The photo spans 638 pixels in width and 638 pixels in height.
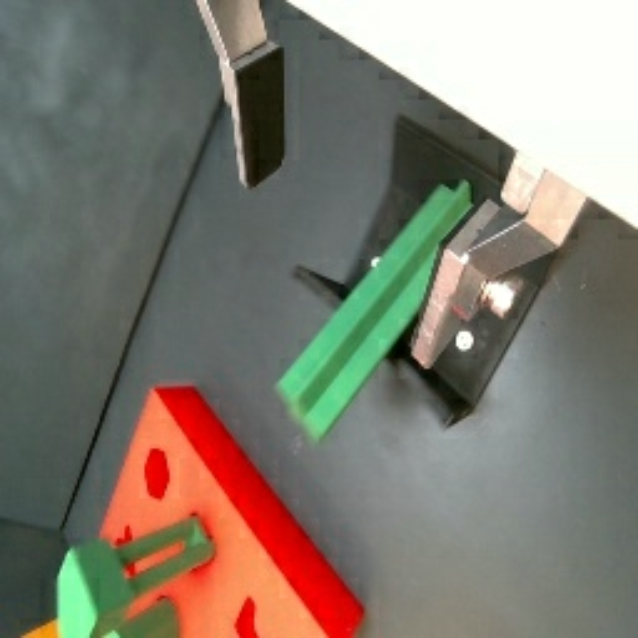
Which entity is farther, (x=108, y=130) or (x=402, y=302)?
(x=108, y=130)

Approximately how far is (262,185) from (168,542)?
0.246 meters

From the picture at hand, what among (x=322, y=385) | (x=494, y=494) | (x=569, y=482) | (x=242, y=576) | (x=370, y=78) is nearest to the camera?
(x=322, y=385)

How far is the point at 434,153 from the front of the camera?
257 millimetres

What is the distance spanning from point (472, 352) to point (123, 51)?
0.375 metres

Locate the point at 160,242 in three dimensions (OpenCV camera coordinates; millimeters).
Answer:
(-167, -66, 432)

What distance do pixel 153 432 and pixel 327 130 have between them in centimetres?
25.8

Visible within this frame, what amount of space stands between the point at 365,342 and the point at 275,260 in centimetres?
16.5

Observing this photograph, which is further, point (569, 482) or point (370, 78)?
point (370, 78)

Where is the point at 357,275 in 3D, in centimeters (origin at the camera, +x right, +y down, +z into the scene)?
(3.7, -2.8, 31.0)

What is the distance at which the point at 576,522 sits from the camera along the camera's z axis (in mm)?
232

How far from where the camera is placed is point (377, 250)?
30.2 cm

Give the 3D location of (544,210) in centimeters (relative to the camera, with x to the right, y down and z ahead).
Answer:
(5.6, -2.0, 9.2)

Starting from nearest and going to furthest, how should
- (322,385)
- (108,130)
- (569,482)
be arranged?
(322,385), (569,482), (108,130)

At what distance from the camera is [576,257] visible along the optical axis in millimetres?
241

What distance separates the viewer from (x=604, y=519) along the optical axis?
226 mm

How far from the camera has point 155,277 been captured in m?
0.447

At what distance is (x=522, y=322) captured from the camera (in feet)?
0.829

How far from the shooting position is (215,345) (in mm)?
392

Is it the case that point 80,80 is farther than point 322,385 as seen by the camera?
Yes

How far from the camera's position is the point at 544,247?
0.097 meters

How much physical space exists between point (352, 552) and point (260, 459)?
102mm

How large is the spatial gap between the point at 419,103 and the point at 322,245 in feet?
0.371
